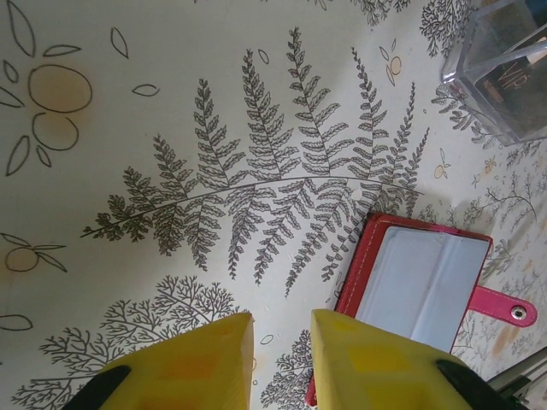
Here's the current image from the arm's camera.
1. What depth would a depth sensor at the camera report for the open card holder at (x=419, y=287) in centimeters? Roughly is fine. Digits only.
19
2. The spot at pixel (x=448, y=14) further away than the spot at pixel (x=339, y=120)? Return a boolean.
True
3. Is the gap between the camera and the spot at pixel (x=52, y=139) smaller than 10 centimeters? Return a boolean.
True
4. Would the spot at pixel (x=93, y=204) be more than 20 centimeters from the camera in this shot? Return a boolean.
False
